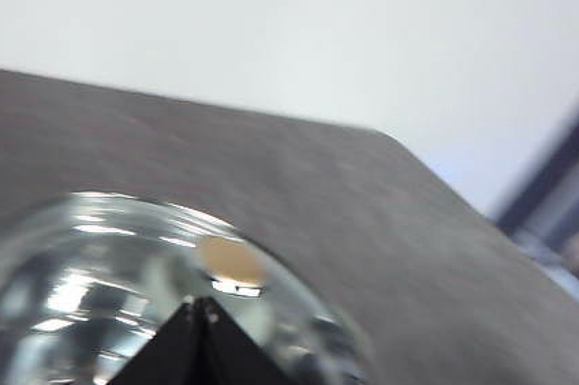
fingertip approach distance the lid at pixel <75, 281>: 0.204 m
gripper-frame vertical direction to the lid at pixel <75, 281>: down
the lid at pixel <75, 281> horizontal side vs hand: left
